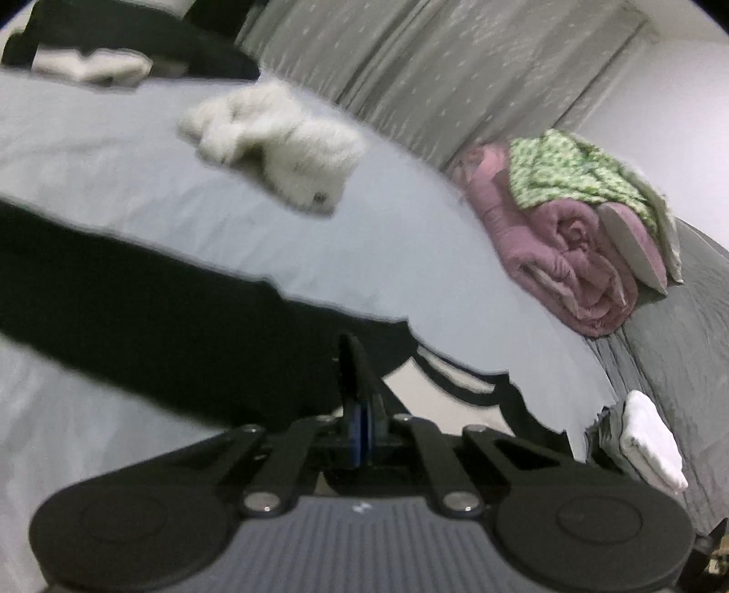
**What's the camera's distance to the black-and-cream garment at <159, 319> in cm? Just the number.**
18.3

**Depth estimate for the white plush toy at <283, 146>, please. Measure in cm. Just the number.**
35.0

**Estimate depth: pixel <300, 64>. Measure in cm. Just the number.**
164.7

